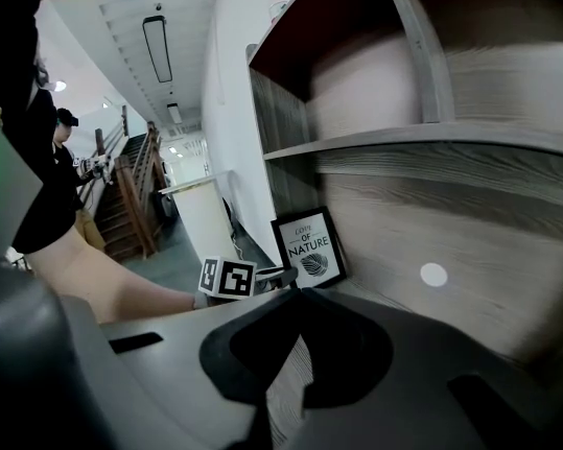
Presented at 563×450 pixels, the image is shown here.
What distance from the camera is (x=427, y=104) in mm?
61

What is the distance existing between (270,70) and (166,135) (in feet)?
17.098

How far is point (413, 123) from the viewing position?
15.2 centimetres

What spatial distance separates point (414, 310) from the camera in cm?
24.9

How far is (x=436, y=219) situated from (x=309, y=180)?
0.294 meters

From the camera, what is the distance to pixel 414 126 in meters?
0.076

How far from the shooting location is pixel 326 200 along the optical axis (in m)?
0.395

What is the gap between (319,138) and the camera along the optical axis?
1.089 ft

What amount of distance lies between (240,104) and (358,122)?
2.555 ft

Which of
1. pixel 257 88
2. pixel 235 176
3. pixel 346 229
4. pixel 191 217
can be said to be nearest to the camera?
pixel 257 88

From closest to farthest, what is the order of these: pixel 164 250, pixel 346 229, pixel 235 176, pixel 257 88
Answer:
pixel 257 88
pixel 346 229
pixel 235 176
pixel 164 250

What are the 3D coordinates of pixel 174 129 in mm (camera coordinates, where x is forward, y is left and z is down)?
(3727, 3182, -2688)

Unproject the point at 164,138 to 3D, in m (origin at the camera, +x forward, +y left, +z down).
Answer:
(3.630, 3.411, -2.389)

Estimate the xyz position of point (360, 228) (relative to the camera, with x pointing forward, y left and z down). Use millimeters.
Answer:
(322, -175, 9)

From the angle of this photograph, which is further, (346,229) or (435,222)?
(346,229)

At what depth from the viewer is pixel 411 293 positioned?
0.816 ft

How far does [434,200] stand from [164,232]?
382.4cm

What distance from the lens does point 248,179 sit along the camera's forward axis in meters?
1.018

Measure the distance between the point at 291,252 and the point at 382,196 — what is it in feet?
0.753

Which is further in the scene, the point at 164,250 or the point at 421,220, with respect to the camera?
the point at 164,250

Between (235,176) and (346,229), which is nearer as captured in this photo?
(346,229)

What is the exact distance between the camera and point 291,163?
1.170ft

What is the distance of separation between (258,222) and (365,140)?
1.065m
